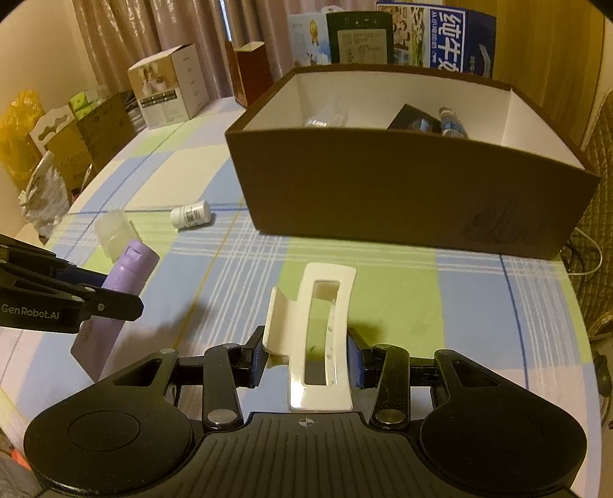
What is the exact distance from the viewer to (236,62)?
1.539 ft

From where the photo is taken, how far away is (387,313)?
0.23 m

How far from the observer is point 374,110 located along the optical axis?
386 mm

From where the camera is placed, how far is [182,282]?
277 millimetres

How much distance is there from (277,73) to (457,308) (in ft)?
4.86

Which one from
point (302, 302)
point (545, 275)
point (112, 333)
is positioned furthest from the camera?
point (545, 275)

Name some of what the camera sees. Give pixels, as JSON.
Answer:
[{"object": "white hair clip", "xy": [320, 330]}]

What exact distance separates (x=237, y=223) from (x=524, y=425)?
320 mm

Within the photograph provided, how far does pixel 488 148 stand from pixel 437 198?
0.06 meters

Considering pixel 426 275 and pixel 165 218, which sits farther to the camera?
pixel 165 218

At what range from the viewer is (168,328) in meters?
0.24

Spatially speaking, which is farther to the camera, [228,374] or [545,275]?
[545,275]

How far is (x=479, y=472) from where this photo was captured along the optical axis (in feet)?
0.12

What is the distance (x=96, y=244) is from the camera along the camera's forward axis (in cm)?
34.7

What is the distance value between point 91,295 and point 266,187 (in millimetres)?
175

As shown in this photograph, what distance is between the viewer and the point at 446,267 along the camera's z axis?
0.25 meters

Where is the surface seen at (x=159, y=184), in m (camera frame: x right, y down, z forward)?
(-0.237, -0.132, 0.413)

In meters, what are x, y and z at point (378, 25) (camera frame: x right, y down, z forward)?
(0.126, -0.414, 0.353)
